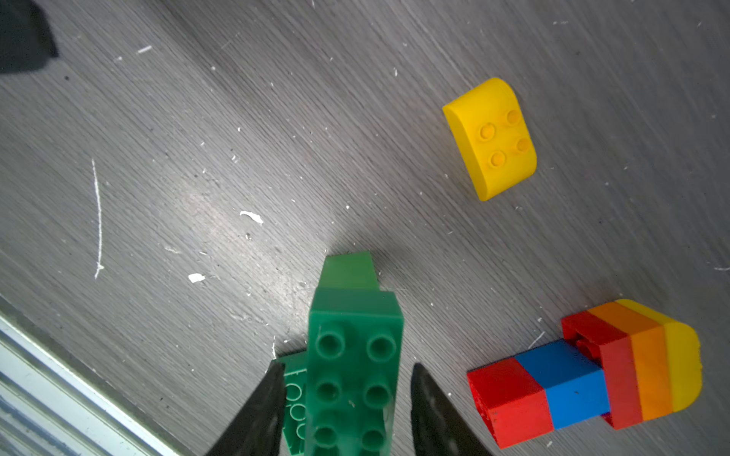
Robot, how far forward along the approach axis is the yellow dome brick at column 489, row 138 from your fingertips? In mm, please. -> To be level with the yellow dome brick at column 489, row 138, the gripper must still advance 88 millimetres.
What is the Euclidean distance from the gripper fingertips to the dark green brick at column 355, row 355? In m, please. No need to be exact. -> From the end effector fingertips to the dark green brick at column 355, row 355 it is 0.02 metres.
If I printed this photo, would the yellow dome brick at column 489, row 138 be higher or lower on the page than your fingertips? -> In the photo, the yellow dome brick at column 489, row 138 appears higher than the fingertips.
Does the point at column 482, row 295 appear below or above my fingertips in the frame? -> In the frame, the point at column 482, row 295 is above the fingertips.
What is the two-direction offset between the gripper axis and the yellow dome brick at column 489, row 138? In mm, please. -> The in-plane displacement from the gripper axis to the yellow dome brick at column 489, row 138 amounts to 75 millimetres right and 67 millimetres up.
